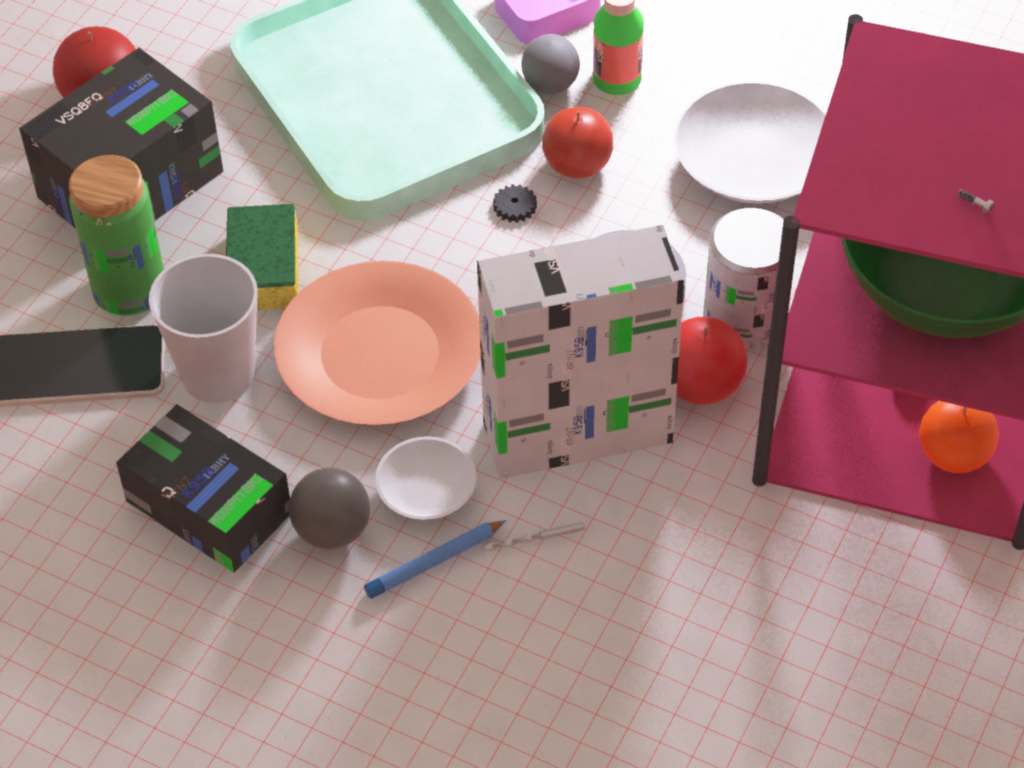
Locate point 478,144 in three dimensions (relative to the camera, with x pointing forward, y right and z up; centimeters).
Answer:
(217.0, -3.2, 22.6)

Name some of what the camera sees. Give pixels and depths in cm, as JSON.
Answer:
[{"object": "gear", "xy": [514, 203], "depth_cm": 211.6}, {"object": "sponge", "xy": [266, 250], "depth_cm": 204.9}]

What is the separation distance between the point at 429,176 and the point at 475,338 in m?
0.189

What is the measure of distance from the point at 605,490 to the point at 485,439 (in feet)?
0.376

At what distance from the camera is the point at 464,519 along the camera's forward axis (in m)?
1.915

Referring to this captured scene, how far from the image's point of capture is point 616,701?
1.808 meters

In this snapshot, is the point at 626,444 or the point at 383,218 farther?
the point at 383,218

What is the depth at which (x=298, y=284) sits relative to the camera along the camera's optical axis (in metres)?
2.073

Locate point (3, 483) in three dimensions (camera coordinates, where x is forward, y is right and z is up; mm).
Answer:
(1944, -430, -84)

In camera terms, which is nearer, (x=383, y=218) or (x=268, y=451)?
(x=268, y=451)

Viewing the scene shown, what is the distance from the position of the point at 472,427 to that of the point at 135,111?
1.408 feet

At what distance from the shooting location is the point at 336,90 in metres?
2.216

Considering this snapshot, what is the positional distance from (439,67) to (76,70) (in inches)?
13.68

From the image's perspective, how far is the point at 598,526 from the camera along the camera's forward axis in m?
1.909

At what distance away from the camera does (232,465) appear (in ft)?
6.167

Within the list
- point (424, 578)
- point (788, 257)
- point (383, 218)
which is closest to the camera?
point (788, 257)

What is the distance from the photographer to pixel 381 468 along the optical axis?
1.925m

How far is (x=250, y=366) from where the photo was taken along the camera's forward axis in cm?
197.9
